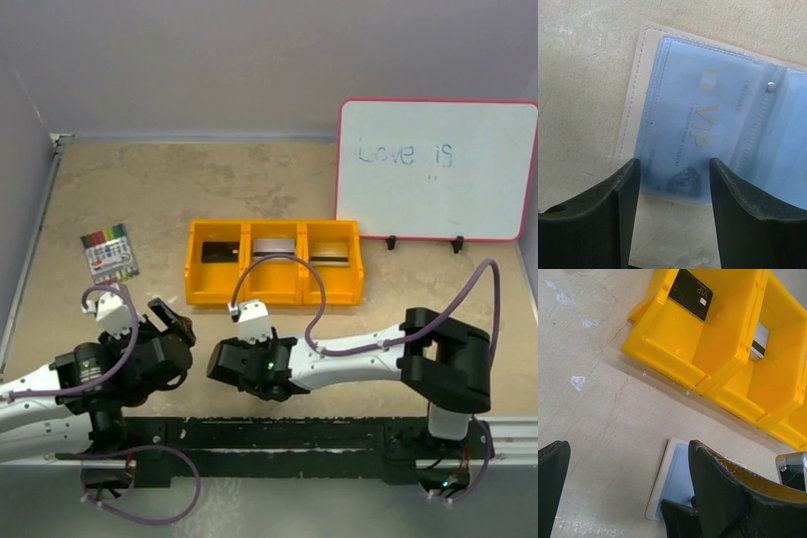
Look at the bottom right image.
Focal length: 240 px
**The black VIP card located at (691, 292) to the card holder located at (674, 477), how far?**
About 254 mm

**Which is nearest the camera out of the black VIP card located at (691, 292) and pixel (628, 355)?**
Pixel (628, 355)

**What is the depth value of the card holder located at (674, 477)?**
About 314 mm

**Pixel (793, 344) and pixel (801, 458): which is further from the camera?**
Pixel (793, 344)

